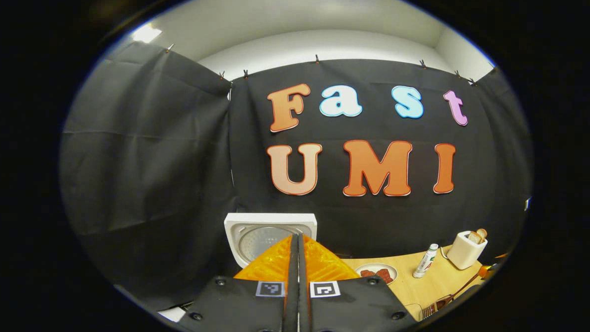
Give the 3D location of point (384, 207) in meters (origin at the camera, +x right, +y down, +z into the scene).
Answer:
(0.459, 0.240, 0.694)

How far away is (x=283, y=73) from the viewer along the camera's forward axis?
3.138 ft

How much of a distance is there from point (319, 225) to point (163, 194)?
80.5 centimetres

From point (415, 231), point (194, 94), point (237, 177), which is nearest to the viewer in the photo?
point (415, 231)

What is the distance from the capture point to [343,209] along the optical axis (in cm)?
76.6

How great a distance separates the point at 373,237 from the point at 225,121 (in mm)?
1262

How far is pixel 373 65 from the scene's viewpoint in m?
0.752

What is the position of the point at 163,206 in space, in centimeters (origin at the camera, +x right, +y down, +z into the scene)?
(-58.9, 20.0, 50.7)

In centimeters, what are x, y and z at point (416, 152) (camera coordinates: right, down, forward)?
(63.1, -8.8, 65.3)

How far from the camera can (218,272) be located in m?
0.753

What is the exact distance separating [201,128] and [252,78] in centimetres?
61.6

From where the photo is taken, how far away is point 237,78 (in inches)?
42.89

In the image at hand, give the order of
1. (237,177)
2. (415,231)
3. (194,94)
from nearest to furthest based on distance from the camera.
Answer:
(415,231)
(194,94)
(237,177)

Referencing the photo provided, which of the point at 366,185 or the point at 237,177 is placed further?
the point at 237,177

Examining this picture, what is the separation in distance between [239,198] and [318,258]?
997mm

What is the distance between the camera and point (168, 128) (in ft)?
1.870

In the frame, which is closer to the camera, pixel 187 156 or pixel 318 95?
pixel 187 156

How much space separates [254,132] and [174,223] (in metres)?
0.769

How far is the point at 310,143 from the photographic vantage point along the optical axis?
33.30 inches

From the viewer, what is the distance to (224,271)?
0.815 meters

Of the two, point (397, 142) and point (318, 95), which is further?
point (318, 95)

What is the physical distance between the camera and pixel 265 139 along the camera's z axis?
0.949 metres

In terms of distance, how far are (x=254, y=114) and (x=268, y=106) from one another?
11.4 centimetres
